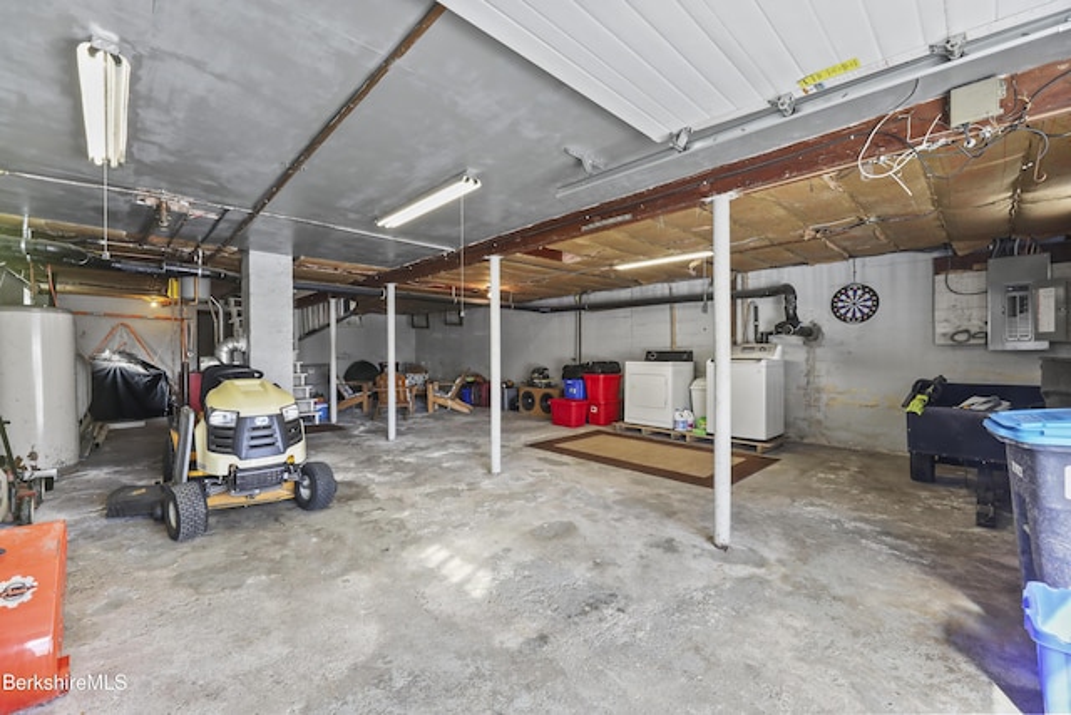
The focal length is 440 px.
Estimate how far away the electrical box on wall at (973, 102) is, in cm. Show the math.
Endpoints: (948, 109), (1006, 94)
Physical size ≈ 26.4 cm
Size in pixels = sqrt((1006 - 948)^2 + (109 - 94)^2) = 60 px
Distance = focal length * physical size / size in pixels = 440 * 26.4 / 60 = 193.6 cm
